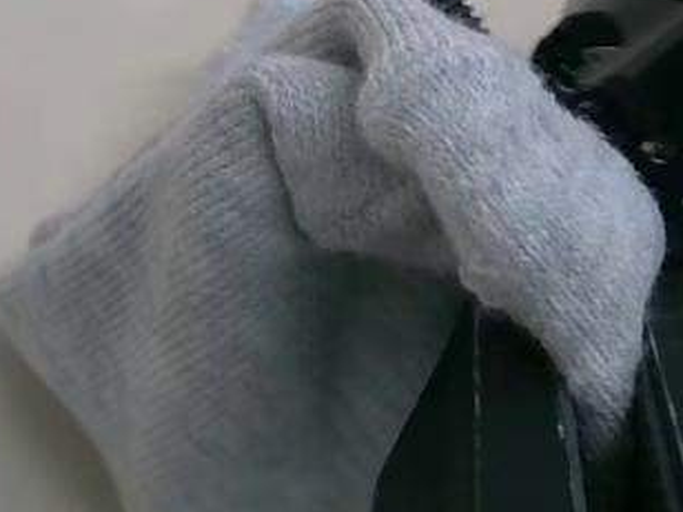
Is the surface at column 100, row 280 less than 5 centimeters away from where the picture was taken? no
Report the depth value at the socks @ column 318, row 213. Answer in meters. roughly 0.083 meters
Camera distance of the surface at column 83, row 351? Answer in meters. roughly 0.105 meters
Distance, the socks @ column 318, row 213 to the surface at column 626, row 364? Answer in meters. roughly 0.032 meters
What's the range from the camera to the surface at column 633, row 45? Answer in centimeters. roughly 12.0 centimeters
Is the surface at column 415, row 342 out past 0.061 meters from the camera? yes
